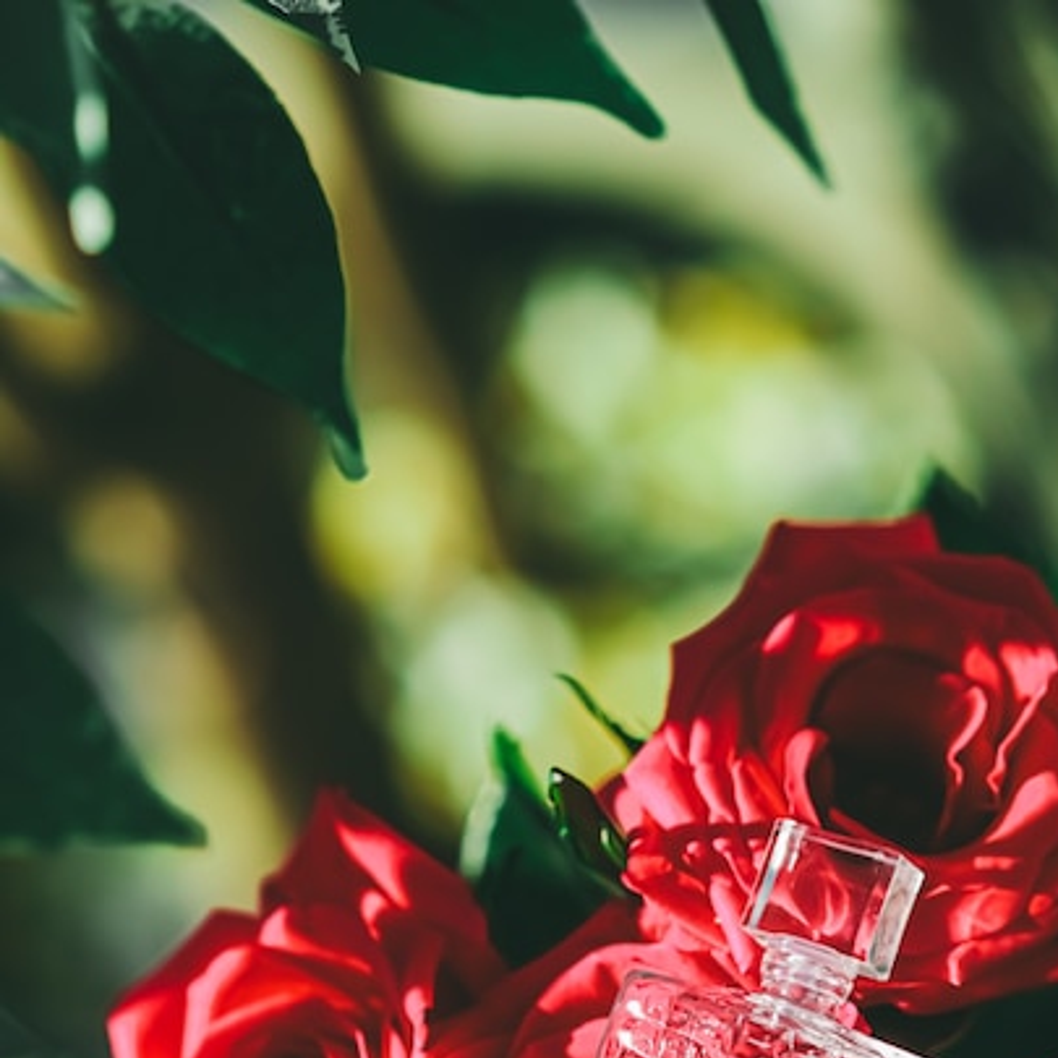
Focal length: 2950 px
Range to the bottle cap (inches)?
Looks like 14.5 in.
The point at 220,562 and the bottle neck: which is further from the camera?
the point at 220,562
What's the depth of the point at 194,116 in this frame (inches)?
Around 16.9 in.
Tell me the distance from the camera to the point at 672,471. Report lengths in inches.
Roughly 17.4 in.
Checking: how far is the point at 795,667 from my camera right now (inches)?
15.4 in from the camera.
